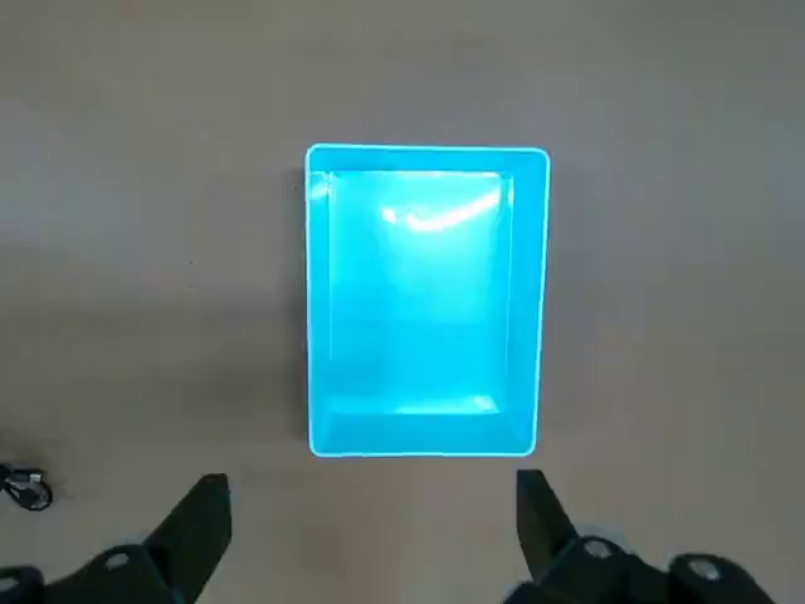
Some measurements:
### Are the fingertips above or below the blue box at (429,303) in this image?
Below

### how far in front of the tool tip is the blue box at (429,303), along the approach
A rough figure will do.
17 inches

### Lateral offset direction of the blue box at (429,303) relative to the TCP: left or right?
Right

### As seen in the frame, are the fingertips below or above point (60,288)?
Below

